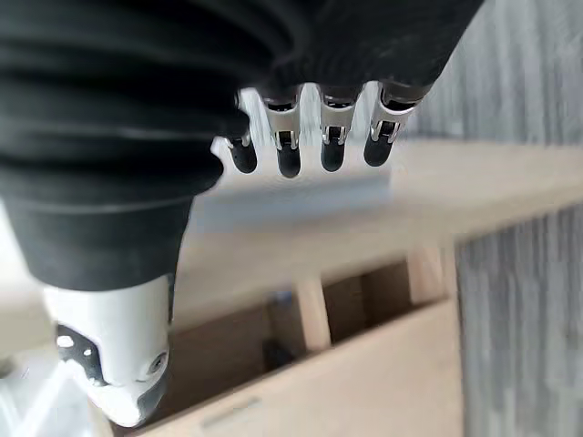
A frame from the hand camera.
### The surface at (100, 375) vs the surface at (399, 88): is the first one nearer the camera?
yes

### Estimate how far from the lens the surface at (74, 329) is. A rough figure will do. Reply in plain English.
The range from the camera to the surface at (74, 329) is 6cm.

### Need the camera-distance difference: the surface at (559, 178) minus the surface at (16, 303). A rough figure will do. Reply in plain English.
Taking the surface at (16, 303) as the reference, the surface at (559, 178) is farther away by 6cm.

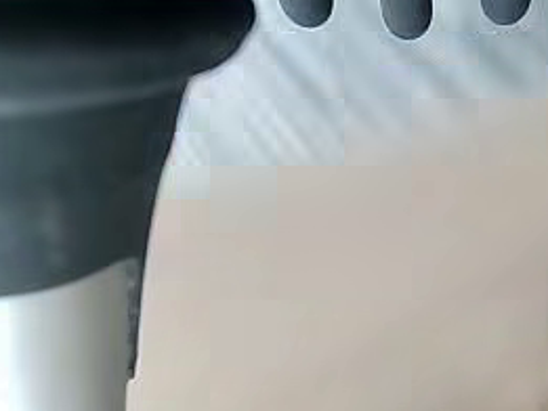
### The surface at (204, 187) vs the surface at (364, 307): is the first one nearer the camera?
yes

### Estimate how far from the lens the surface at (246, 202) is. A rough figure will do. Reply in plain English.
The range from the camera to the surface at (246, 202) is 23cm.

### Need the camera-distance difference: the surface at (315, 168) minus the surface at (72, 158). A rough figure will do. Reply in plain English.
Taking the surface at (72, 158) as the reference, the surface at (315, 168) is farther away by 18cm.

